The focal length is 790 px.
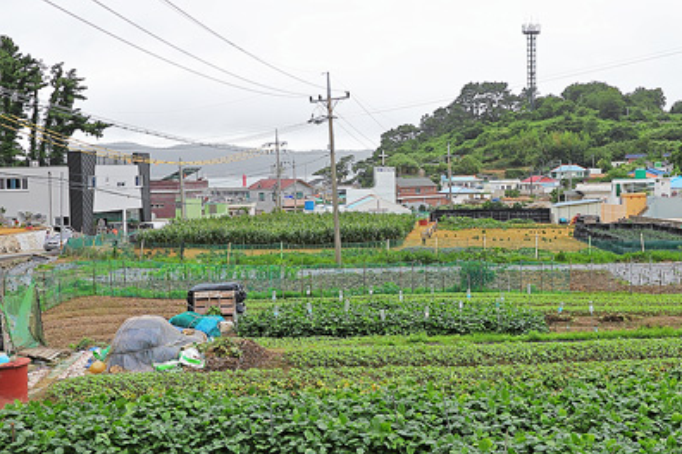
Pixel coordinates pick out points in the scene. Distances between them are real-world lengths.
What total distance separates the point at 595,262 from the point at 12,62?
57626mm

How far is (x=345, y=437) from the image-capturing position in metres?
10.9

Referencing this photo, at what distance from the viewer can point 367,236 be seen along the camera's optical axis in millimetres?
55942

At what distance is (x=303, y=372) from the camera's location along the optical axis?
16.0 m

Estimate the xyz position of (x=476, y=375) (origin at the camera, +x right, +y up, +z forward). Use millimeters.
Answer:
(2625, -2874, 15224)

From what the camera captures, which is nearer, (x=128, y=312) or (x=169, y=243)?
(x=128, y=312)

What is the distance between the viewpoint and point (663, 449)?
30.4 ft

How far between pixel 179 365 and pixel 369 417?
7628mm

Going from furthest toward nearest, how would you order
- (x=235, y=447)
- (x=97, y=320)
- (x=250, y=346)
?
(x=97, y=320) > (x=250, y=346) > (x=235, y=447)

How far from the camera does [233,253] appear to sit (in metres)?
46.3

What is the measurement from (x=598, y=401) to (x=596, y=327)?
13244 millimetres

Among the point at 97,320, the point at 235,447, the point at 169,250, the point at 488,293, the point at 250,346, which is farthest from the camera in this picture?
the point at 169,250

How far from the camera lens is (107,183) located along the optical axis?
70.5 m

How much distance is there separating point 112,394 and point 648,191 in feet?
205

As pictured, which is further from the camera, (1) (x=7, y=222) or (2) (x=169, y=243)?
(1) (x=7, y=222)

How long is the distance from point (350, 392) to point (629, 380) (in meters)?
4.86

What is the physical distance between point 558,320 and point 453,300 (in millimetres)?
4258

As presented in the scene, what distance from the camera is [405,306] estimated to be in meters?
25.3

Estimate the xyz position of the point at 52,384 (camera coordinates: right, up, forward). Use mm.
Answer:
(-5767, -3173, 16750)

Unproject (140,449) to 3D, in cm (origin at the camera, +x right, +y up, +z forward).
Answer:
(-262, -295, 1090)

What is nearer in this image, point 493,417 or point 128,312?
point 493,417

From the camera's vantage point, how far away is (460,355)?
19.0m

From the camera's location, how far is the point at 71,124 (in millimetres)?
80415
